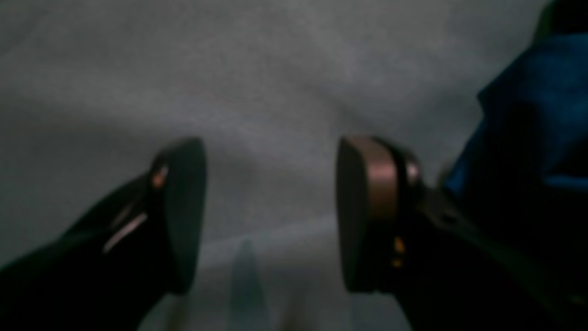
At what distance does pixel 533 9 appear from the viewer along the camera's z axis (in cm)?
18.4

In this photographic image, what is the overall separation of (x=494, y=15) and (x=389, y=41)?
2.15 inches

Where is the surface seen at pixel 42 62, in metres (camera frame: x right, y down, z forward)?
(-0.109, -0.044, 0.156)

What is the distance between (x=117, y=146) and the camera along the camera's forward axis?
6.01 inches

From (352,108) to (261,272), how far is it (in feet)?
0.272

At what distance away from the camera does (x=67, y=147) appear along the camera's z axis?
15.1cm

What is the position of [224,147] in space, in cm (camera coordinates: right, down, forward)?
(-3.0, -0.7, 15.7)

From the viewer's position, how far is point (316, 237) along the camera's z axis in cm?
15.4

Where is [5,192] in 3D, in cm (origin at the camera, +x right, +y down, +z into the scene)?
(-12.0, 1.1, 14.5)

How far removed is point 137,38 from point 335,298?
0.467ft

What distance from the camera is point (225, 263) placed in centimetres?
14.8

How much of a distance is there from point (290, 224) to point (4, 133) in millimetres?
127

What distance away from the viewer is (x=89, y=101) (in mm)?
155

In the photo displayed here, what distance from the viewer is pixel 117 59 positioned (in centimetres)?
16.0

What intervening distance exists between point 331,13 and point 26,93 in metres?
0.139

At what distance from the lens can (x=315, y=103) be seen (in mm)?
165

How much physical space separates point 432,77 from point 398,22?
0.030m

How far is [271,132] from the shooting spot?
0.526 feet
